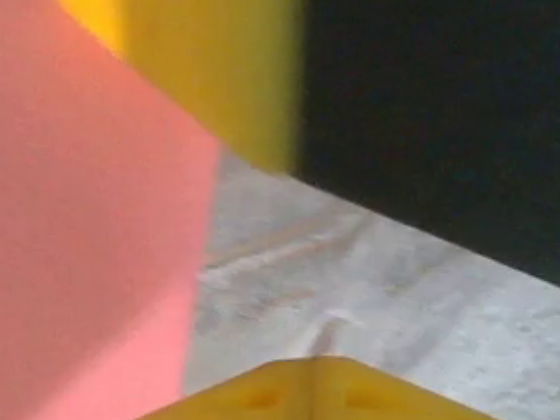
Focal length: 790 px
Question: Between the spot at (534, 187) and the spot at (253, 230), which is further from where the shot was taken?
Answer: The spot at (253, 230)

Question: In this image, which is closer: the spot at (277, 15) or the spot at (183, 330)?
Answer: The spot at (277, 15)

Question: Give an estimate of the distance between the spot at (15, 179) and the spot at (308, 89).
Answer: Roughly 46mm

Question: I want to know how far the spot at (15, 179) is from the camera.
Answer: Roughly 95mm

